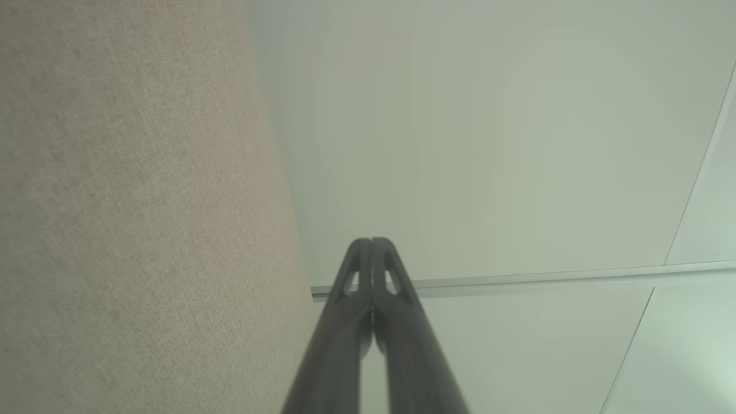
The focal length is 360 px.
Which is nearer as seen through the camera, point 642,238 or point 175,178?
point 175,178

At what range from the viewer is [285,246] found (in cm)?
45.3

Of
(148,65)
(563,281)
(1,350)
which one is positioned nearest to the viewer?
(1,350)

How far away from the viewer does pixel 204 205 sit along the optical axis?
25.9 centimetres

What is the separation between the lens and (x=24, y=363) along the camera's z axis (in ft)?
0.44

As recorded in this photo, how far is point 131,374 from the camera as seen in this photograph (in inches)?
7.15

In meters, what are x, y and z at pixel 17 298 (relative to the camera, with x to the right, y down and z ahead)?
(-0.134, 0.035, 0.134)

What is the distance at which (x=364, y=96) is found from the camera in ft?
1.93

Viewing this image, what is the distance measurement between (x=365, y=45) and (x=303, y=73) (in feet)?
0.35

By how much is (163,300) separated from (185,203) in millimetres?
63

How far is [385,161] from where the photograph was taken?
0.63 m

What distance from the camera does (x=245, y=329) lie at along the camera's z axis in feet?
1.00

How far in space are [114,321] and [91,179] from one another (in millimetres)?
70

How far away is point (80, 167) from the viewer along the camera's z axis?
0.531ft

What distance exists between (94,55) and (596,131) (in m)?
0.65

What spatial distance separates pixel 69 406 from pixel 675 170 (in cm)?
81.8

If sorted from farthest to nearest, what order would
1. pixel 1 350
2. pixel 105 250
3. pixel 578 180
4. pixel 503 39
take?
pixel 578 180 → pixel 503 39 → pixel 105 250 → pixel 1 350

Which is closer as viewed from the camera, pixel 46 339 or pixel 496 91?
pixel 46 339

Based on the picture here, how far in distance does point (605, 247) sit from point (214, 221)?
70.9cm

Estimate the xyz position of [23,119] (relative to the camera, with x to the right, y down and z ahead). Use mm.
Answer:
(-134, -34, 138)

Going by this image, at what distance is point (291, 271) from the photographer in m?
0.47

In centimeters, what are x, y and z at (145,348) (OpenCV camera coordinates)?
(-12.1, 7.7, 19.2)

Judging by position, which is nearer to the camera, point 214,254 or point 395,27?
point 214,254
